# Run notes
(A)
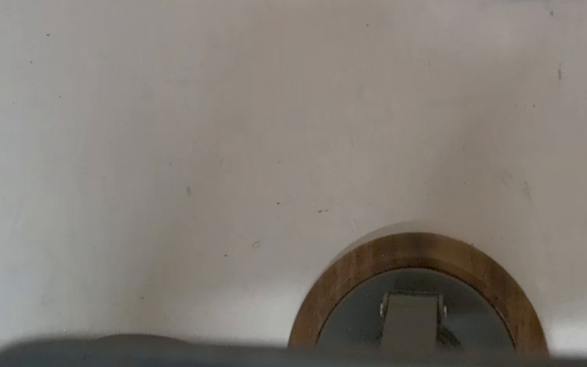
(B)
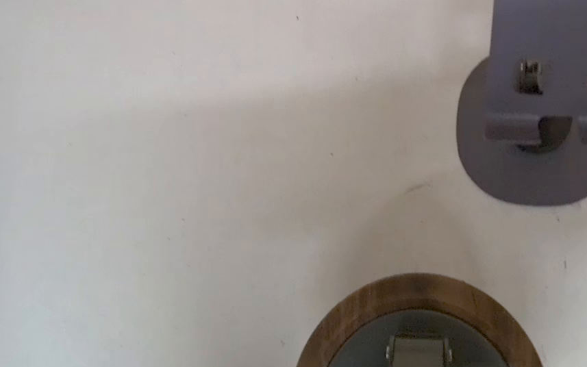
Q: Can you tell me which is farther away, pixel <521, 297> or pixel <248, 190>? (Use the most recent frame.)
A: pixel <248, 190>
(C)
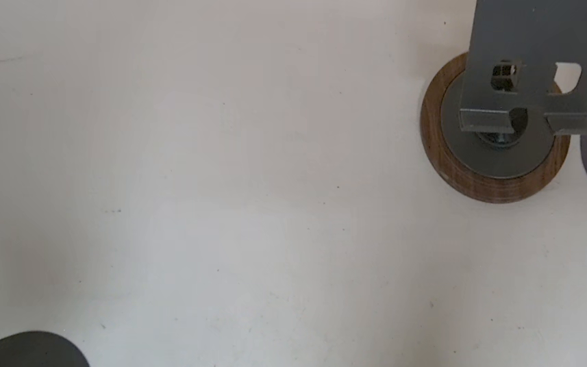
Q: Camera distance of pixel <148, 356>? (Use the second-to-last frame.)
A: approximately 255 mm
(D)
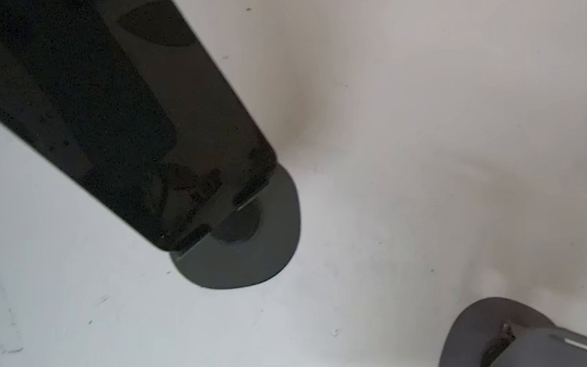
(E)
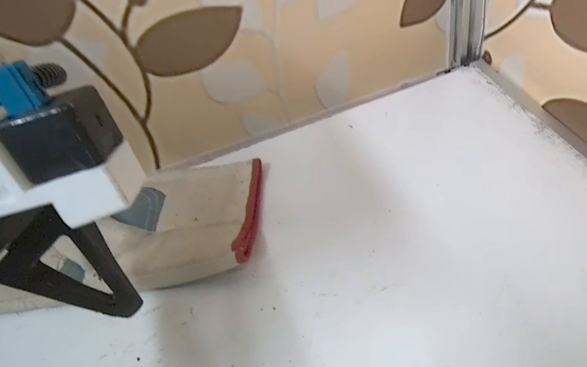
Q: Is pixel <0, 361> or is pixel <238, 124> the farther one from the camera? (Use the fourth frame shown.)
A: pixel <0, 361>
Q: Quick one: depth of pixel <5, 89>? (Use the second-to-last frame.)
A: approximately 185 mm
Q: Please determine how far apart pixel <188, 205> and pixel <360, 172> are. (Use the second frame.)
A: approximately 96 mm
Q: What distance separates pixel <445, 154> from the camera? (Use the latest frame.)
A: approximately 439 mm
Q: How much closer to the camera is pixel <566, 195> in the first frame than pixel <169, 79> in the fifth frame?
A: 369 mm
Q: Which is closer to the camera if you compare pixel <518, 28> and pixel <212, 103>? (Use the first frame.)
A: pixel <518, 28>
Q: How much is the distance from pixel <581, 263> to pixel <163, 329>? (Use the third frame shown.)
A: approximately 240 mm
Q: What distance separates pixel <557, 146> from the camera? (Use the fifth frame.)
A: approximately 415 mm
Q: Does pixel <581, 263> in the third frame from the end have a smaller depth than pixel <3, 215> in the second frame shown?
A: yes
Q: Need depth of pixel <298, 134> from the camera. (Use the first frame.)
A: approximately 181 mm
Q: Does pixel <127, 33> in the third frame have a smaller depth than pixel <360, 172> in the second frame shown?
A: no
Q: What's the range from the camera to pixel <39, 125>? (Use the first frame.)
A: approximately 215 mm
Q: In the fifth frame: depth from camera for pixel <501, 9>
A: approximately 511 mm
